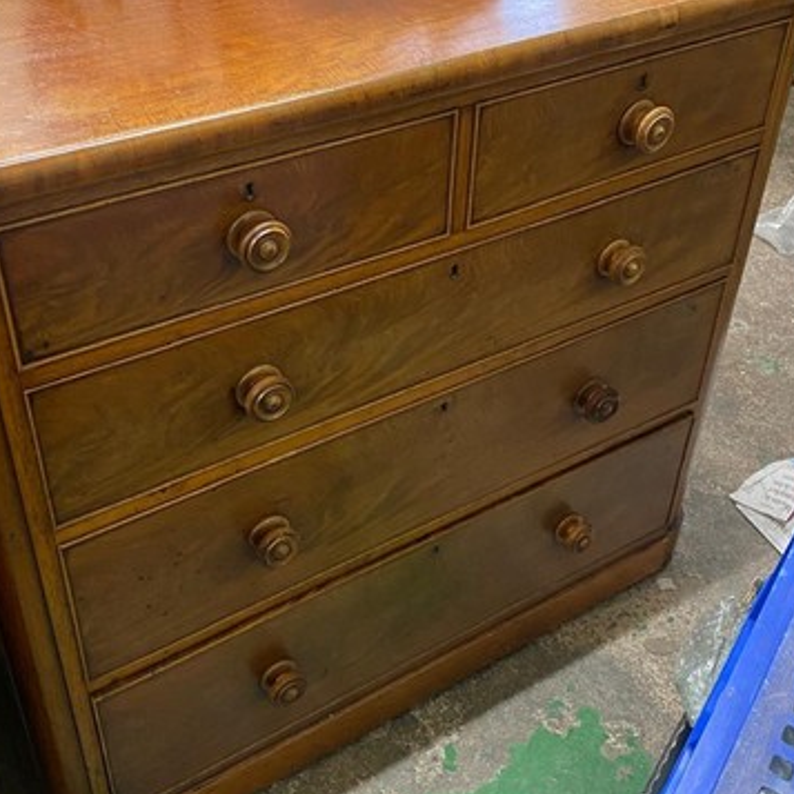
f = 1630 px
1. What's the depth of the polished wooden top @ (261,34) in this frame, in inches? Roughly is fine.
Roughly 76 inches.
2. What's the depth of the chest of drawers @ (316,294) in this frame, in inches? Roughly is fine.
Roughly 77 inches.
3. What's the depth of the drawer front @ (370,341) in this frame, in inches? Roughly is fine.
Roughly 80 inches.
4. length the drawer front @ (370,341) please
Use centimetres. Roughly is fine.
It's about 92 centimetres long.
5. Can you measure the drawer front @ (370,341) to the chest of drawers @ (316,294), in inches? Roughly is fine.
Straight line: 5 inches.
